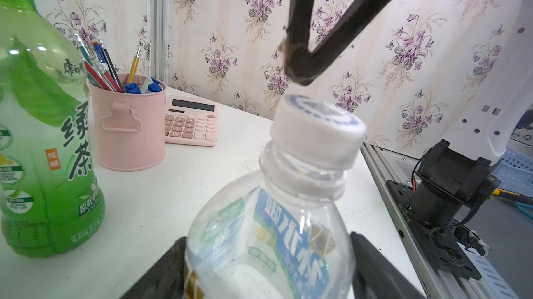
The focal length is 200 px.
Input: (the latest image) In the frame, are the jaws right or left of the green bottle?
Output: right
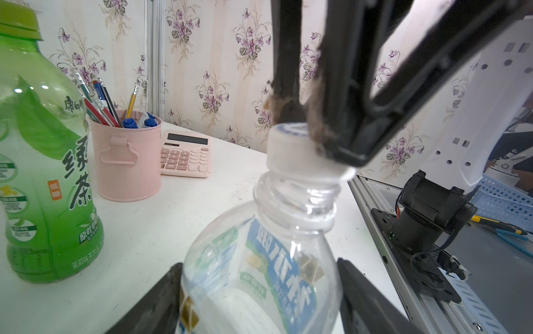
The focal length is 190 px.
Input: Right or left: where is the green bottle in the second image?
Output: left
